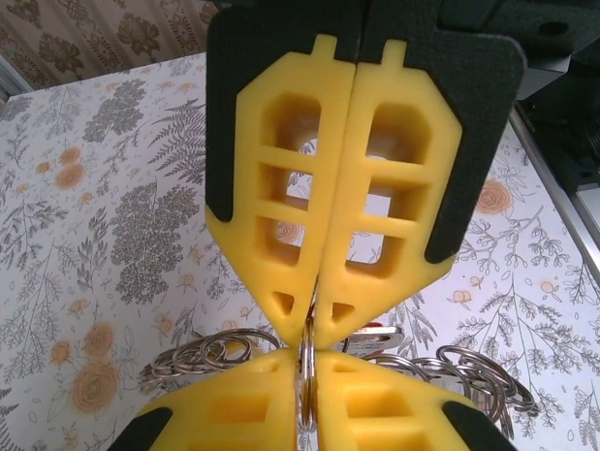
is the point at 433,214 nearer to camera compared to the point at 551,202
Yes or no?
yes
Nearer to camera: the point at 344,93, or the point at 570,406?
the point at 344,93
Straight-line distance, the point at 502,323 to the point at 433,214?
about 27.3 centimeters
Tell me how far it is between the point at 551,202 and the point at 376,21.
about 35.6 centimeters
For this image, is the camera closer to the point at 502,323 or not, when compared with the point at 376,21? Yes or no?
no
